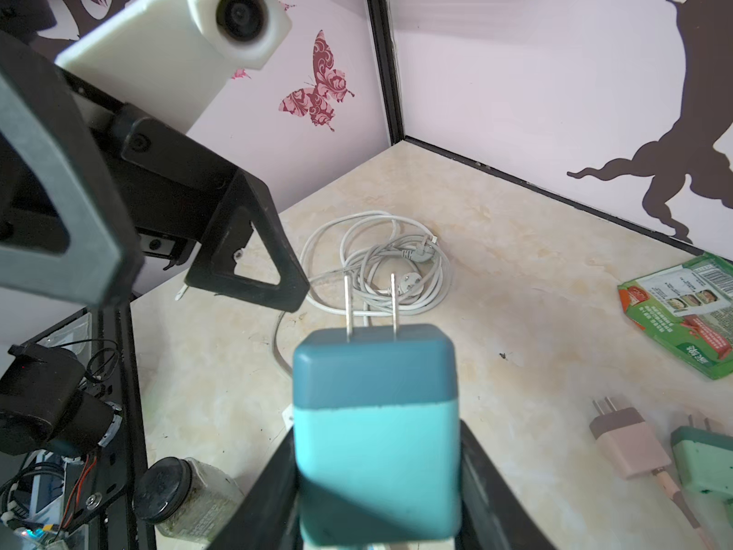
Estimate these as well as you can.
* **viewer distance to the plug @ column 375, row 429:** 7.4 centimetres
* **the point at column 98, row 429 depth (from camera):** 40.1 centimetres
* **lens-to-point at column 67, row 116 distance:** 8.6 centimetres
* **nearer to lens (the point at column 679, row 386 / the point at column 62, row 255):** the point at column 62, row 255
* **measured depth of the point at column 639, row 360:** 33.6 centimetres
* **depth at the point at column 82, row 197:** 7.6 centimetres
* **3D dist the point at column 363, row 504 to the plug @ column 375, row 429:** 1.7 centimetres
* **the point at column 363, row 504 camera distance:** 7.5 centimetres
